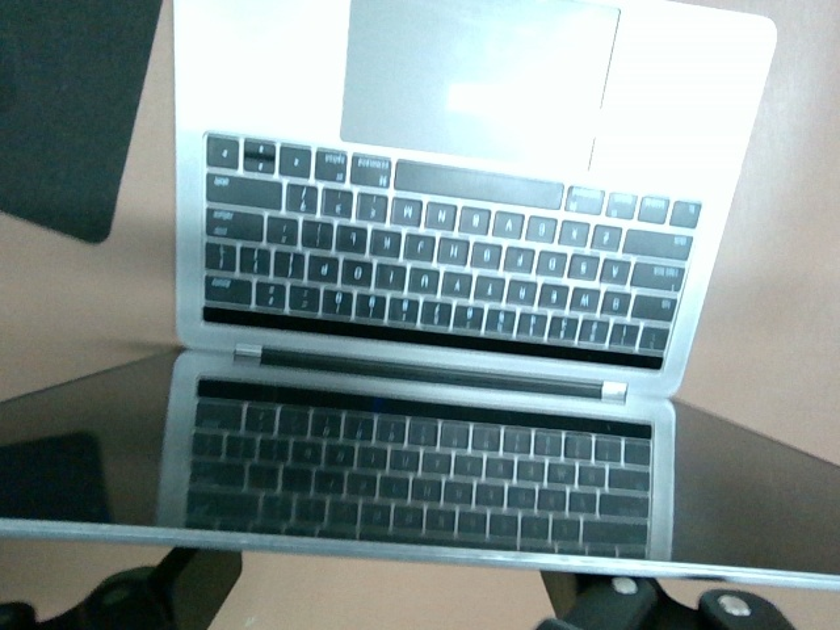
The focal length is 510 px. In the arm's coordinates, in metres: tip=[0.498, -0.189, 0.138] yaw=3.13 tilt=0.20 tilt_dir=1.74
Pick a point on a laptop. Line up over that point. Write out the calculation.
Laptop: pixel (683, 106)
Spot straight below the gripper: (395, 406)
Gap right in the picture ≈ 0.157 m
Gap up in the picture ≈ 0.137 m
Picture right, in the arm's axes = (cos(yaw), sin(yaw)) = (cos(3.13), sin(3.13)) = (-1.000, 0.012)
Picture up, in the arm's axes = (-sin(yaw), cos(yaw)) = (-0.012, -1.000)
Move = gap right · picture right + gap up · picture up = 0.157 · (-1.000, 0.012) + 0.137 · (-0.012, -1.000) = (-0.159, -0.135) m
Target = tip + move = (0.498, -0.189) + (-0.159, -0.135) = (0.339, -0.324) m
Length of the move = √((-0.159)² + (-0.135)²) = 0.209 m
Lined up before the move (within 0.02 m)? 0.209 ≥ 0.02, so no
